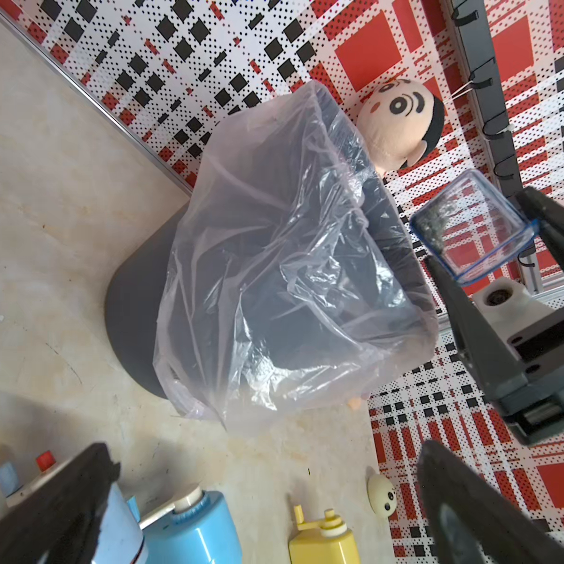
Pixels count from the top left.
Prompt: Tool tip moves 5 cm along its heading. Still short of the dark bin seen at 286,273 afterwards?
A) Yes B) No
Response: A) Yes

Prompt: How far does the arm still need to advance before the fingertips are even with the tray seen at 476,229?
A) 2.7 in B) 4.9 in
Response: B) 4.9 in

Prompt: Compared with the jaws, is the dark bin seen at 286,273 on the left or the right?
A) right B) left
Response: A) right

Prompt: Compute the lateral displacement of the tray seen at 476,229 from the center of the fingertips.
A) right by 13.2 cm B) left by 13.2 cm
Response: A) right by 13.2 cm

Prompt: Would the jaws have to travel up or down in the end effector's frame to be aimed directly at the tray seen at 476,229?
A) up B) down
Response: A) up

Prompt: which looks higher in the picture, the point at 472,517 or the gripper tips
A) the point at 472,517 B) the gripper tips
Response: B) the gripper tips

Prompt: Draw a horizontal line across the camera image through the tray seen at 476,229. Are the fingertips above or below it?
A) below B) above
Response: A) below

